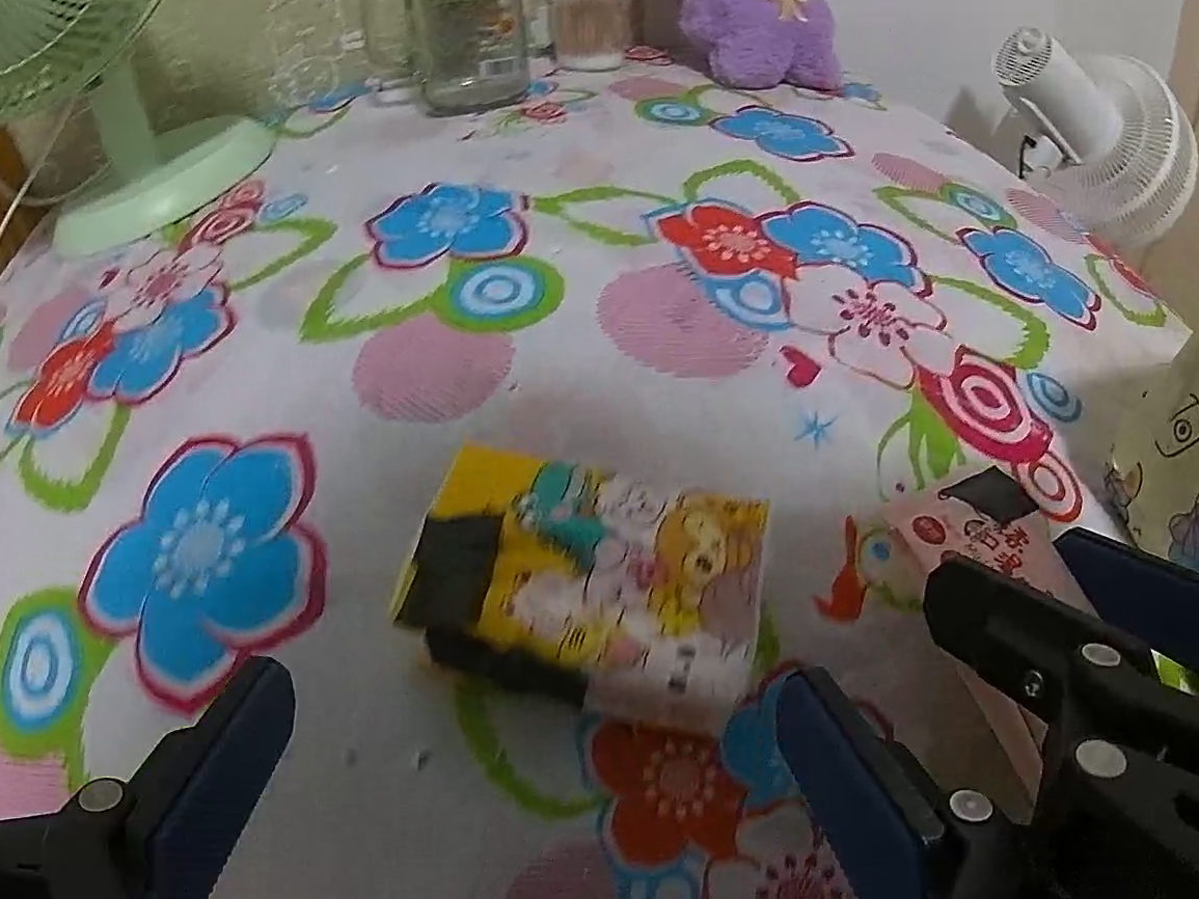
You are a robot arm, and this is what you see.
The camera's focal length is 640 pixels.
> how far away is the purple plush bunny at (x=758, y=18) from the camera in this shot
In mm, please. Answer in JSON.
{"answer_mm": 342}
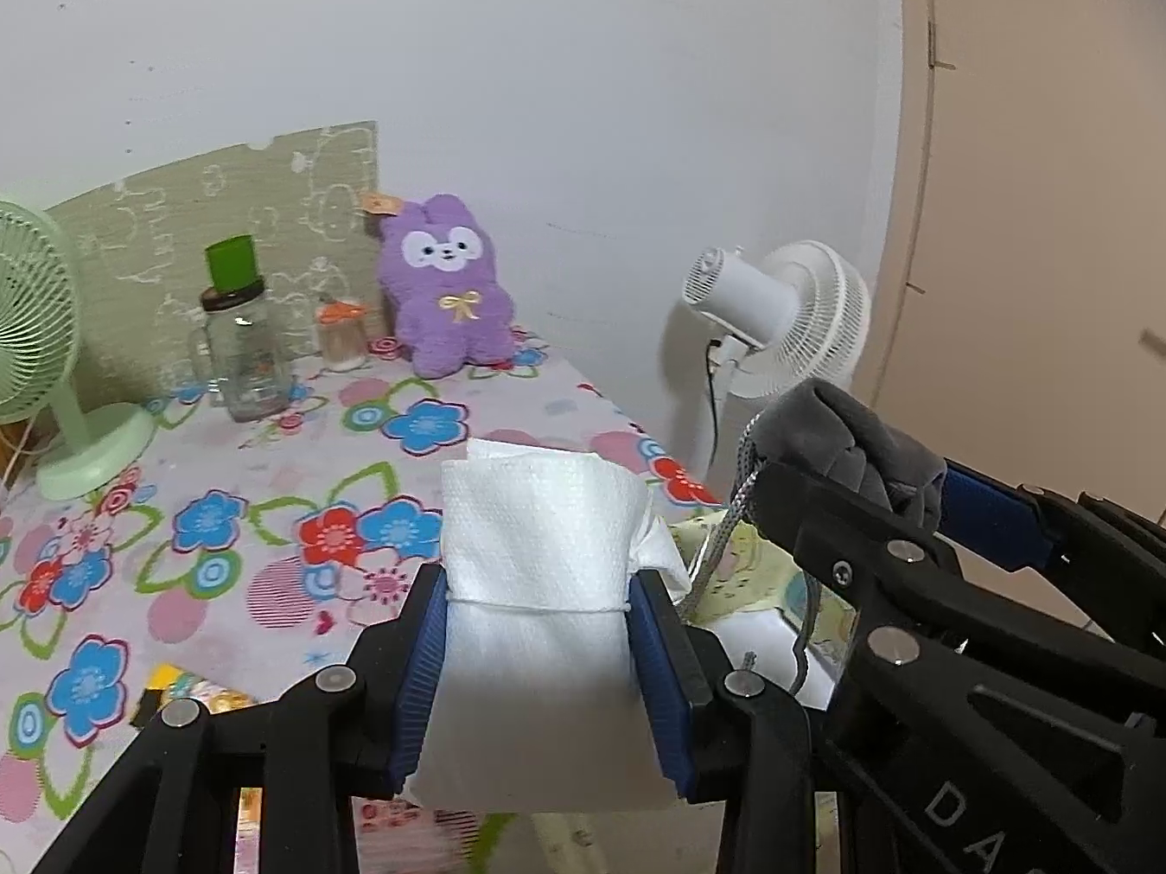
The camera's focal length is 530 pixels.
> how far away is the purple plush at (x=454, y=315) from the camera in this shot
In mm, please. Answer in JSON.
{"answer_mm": 548}
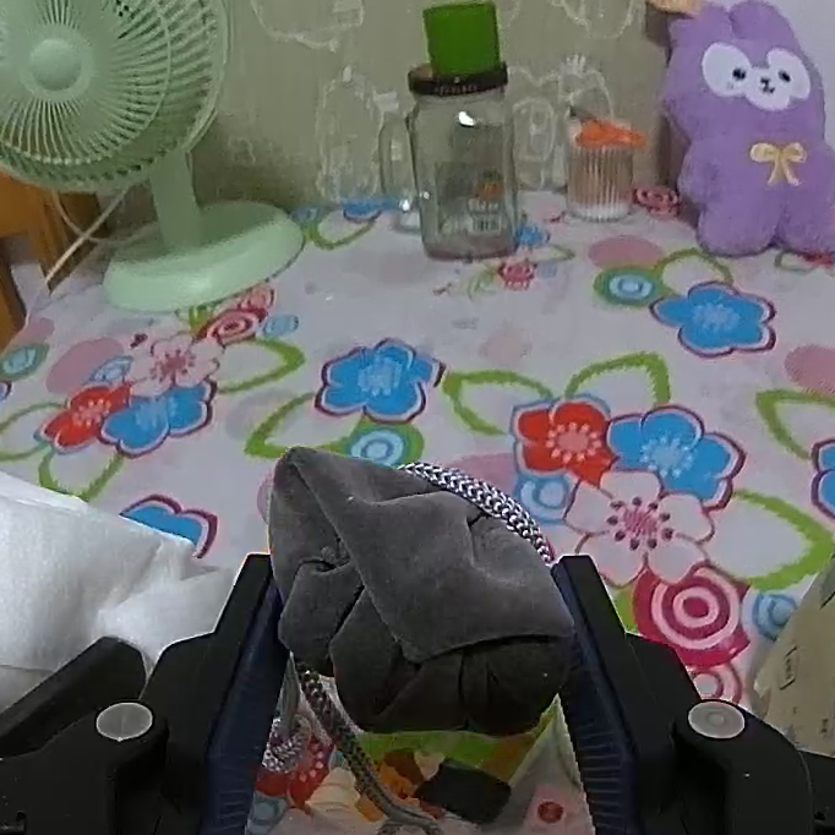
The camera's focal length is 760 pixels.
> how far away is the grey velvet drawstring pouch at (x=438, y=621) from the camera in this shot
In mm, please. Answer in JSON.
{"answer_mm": 95}
